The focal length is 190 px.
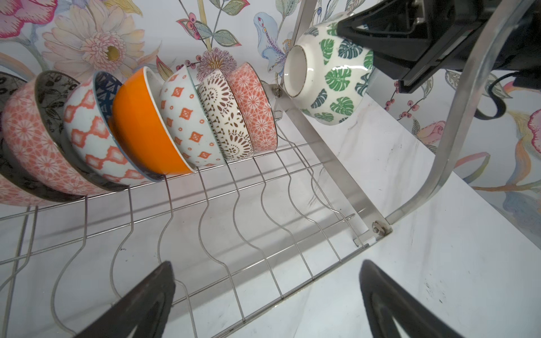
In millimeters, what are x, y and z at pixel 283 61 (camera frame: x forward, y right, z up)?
(473, 39, 241)

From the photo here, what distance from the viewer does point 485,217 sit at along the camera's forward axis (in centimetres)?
35.1

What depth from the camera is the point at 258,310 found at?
202 millimetres

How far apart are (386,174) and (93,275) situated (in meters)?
0.45

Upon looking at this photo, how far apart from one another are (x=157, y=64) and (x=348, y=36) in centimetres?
33.7

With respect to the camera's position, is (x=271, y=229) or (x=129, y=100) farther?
(x=271, y=229)

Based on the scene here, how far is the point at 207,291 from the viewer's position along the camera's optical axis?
0.668ft

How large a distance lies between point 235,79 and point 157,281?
0.20 m

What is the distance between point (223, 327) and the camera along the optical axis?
18.9 cm

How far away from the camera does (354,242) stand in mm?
270

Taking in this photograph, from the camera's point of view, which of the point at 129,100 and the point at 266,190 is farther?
the point at 266,190

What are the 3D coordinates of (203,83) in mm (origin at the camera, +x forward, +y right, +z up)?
(213, -72, 85)

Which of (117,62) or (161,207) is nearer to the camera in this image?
(161,207)

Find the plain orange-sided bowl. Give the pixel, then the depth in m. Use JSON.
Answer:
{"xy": [139, 126], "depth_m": 0.165}

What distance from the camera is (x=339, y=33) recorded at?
0.590 ft

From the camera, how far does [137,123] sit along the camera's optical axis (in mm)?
165

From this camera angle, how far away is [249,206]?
26.9 cm

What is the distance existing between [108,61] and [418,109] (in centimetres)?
70.0
